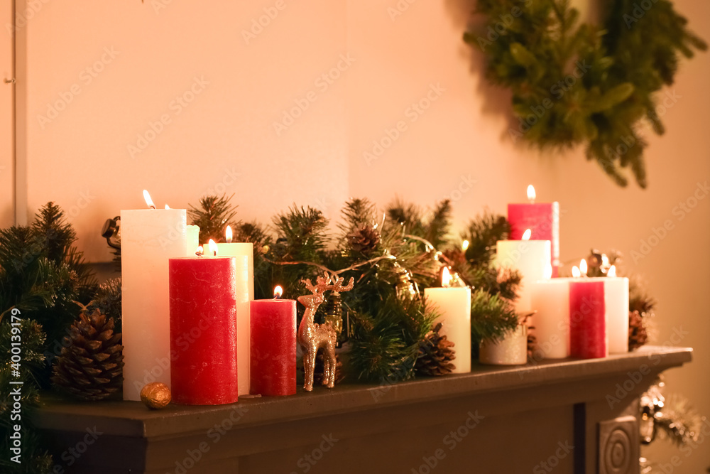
Prompt: The pine cone at 90,359: how wide?
Response: around 7 centimeters

Prompt: How far are the candle holder at 506,349 and the tall white candle at 148,293 from each other?
Response: around 52 centimeters

Prompt: Can u tell how long the red pillar candle at 202,330 is
Response: around 16 centimeters

Prompt: For the red pillar candle at 202,330 and the candle holder at 506,349, whose distance to the camera is larger?
Response: the candle holder

Prompt: how big is the pine cone at 90,359 lengthwise
Response: around 9 centimeters

Prompt: What would a ruler say the golden reindeer figurine at 318,331 is, lengthwise?
Response: around 13 centimeters

Prompt: Let me know the length of the candle holder at 506,349.
Response: around 7 centimeters

Prompt: Longest visible extent of the tall white candle at 148,293?
Response: around 21 centimeters

